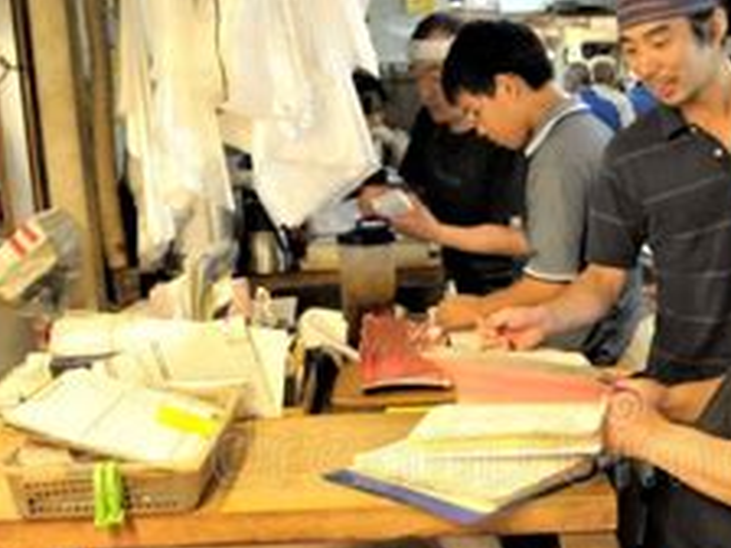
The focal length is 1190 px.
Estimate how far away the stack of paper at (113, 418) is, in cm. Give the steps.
Edges: (31, 394), (214, 446)
Real size ≈ 26.6 cm
Size in pixels = √((214 - 31)² + (446 - 394)²) = 190 px
Distance from the camera = focal length × real size / size in pixels = 1190 × 26.6 / 190 = 166.6 cm
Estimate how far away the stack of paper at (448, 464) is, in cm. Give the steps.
Edges: (326, 474), (591, 474)
Real size ≈ 37.3 cm
Size in pixels = 591 - 326 = 265 px
Distance from the camera = focal length × real size / size in pixels = 1190 × 37.3 / 265 = 167.5 cm
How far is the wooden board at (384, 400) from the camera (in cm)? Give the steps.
Edges: (332, 393), (454, 392)
Real size ≈ 22.9 cm
Size in pixels = √((454 - 332)² + (393 - 392)²) = 122 px
Distance from the camera = focal length × real size / size in pixels = 1190 × 22.9 / 122 = 223.4 cm
